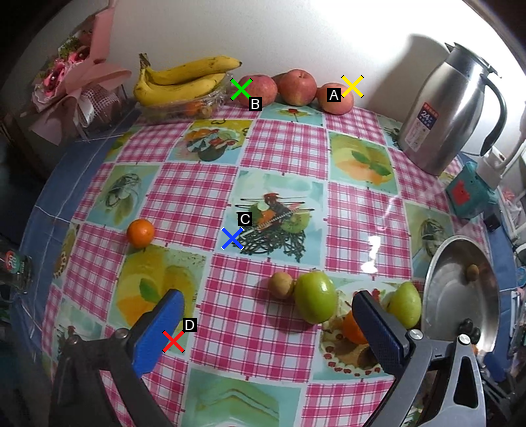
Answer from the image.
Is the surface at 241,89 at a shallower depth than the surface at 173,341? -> no
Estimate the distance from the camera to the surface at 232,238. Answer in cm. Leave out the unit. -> 22.6
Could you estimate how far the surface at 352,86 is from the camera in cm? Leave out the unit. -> 32.4
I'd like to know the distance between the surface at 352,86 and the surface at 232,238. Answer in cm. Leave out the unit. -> 40.1
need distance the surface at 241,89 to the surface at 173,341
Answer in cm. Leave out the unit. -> 40.1
